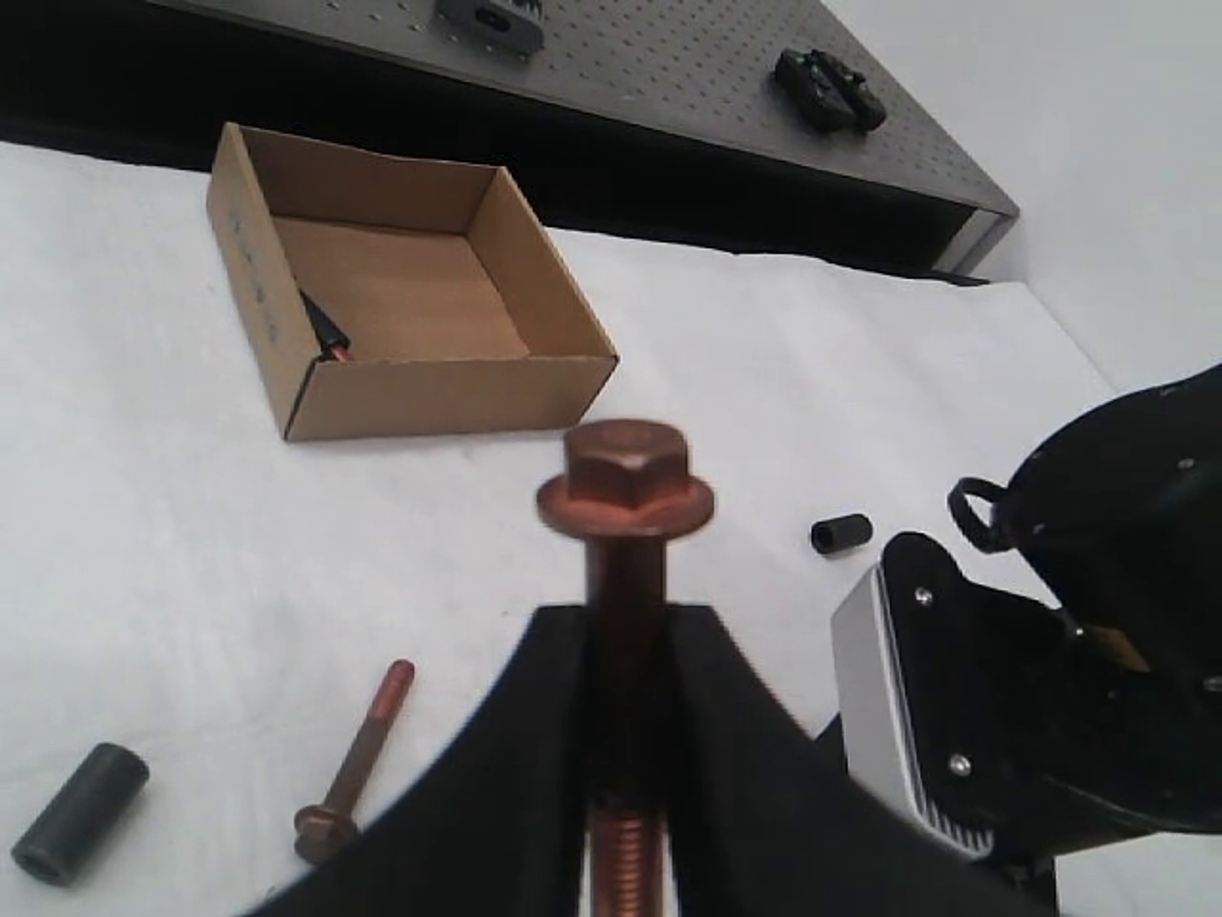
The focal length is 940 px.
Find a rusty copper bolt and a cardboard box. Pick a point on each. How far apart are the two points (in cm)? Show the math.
Rusty copper bolt: pixel (325, 826), depth ≈ 28.4 cm
Cardboard box: pixel (430, 258), depth ≈ 51.4 cm
Difference in the image plane ≈ 20.9 cm
Depth difference = 51.4 - 28.4 = 23.0 cm
Distance = √(difference in the image plane² + depth difference²) = √(20.9² + 23.0²) = 31.1 cm
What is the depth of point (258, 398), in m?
0.400
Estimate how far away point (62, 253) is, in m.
0.405
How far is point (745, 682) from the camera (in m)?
0.094
